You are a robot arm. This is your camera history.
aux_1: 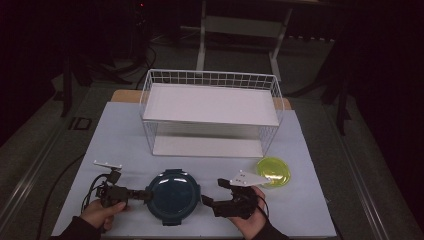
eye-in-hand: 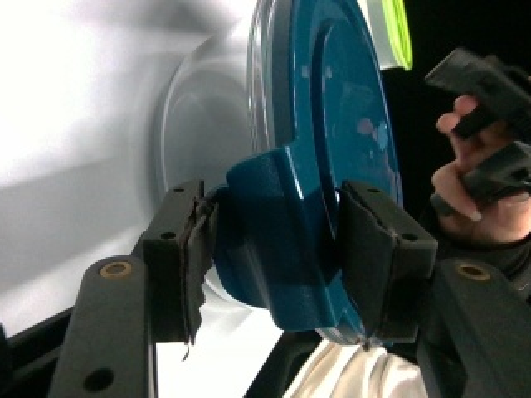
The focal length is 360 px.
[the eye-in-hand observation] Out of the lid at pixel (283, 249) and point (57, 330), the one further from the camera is the lid at pixel (283, 249).
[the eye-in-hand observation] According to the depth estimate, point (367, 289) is 7.7 cm from the camera.
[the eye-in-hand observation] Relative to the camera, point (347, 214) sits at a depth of 8.8 cm.
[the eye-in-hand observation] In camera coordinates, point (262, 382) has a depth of 27.3 cm.
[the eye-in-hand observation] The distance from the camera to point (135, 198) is 12.6 cm.
